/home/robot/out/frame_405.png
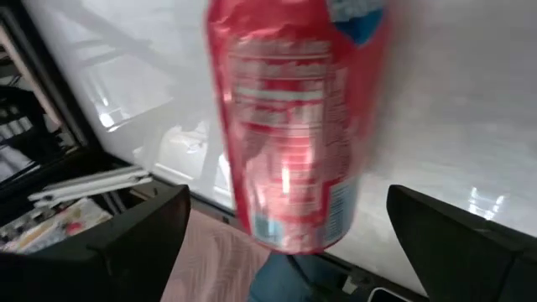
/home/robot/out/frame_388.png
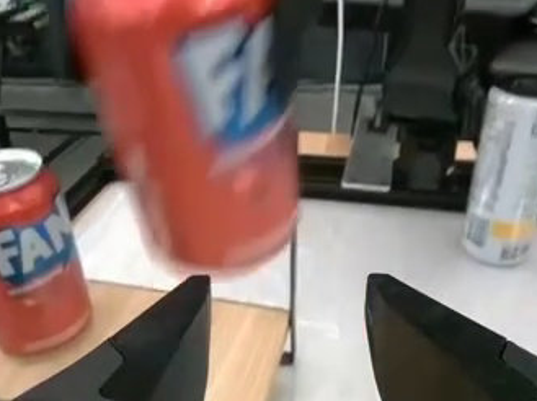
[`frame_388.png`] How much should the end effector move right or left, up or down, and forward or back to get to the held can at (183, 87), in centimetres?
Left by 2.5 cm, up by 3.6 cm, forward by 5.2 cm
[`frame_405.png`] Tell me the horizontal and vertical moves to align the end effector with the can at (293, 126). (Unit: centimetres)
Left by 0.2 cm, up by 3.3 cm
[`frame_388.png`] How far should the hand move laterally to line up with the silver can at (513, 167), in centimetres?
Right by 20.0 cm
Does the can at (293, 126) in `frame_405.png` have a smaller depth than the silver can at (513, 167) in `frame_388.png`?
Yes
